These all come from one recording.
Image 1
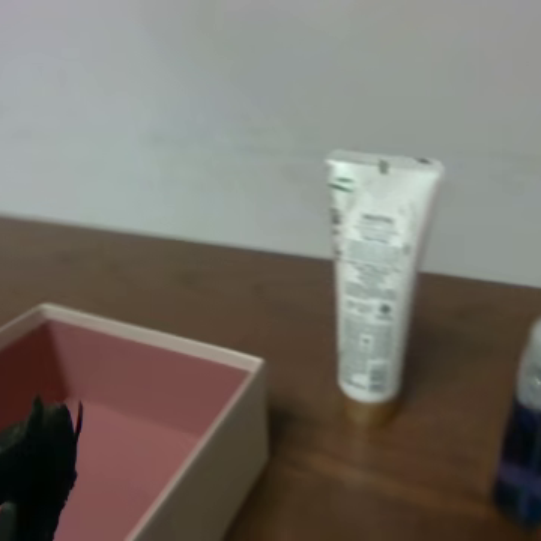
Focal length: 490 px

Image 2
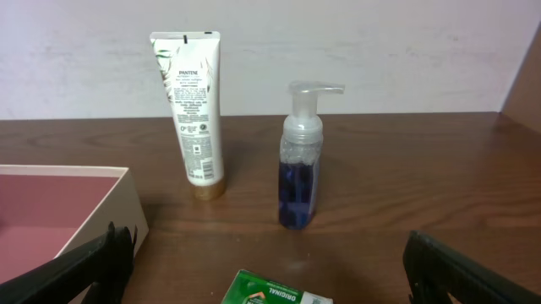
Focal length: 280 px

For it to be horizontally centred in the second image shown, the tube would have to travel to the right.
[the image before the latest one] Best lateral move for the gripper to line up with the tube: right.
